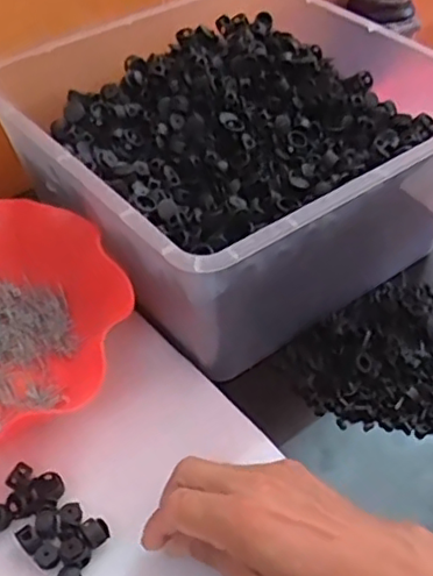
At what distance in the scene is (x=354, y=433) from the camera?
462 mm

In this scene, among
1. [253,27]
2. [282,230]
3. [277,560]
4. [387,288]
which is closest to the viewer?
[277,560]

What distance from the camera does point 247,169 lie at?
1.809 feet

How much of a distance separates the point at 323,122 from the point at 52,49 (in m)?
0.221

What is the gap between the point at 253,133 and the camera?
0.592 meters

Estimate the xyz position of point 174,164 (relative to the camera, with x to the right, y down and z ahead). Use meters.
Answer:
(-0.033, -0.097, 0.571)

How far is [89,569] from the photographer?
39.0 cm

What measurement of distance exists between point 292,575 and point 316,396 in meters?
0.170

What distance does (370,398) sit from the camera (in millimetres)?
471

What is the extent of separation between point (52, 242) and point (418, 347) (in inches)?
11.10

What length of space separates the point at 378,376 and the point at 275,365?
0.078m

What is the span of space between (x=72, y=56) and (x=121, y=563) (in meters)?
0.402

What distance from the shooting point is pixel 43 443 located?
0.448 meters

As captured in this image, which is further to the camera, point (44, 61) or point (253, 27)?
point (253, 27)

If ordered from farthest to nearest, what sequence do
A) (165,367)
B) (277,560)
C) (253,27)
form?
1. (253,27)
2. (165,367)
3. (277,560)

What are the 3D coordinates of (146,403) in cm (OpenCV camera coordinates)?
(-4.8, 7.9, 47.0)

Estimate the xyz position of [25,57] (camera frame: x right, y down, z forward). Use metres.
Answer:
(-0.147, -0.176, 0.569)

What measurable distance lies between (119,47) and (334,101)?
0.185m

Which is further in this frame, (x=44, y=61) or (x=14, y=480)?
(x=44, y=61)

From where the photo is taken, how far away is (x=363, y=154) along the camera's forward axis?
19.57 inches

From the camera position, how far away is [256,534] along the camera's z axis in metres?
0.330

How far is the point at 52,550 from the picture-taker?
0.392 metres

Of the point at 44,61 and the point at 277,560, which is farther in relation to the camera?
the point at 44,61
